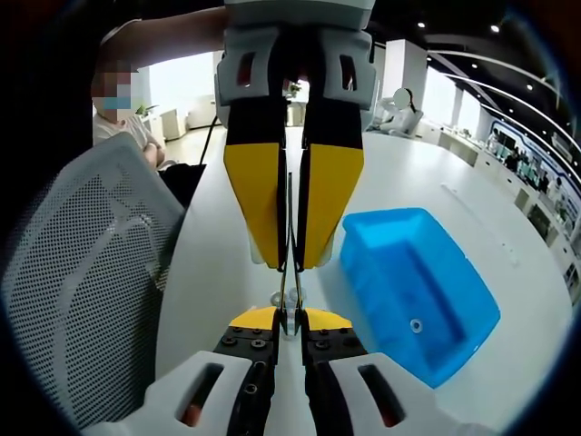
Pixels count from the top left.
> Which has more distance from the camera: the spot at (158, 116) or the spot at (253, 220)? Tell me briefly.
The spot at (158, 116), by depth.
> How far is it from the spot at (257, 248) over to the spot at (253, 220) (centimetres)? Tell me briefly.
1.1 cm
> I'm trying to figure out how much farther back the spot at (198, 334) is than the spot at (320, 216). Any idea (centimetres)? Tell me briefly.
Something like 6.2 cm.
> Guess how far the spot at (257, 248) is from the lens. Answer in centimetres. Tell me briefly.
Close to 6.9 cm.
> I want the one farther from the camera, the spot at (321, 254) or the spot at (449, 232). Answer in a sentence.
It's the spot at (449, 232).
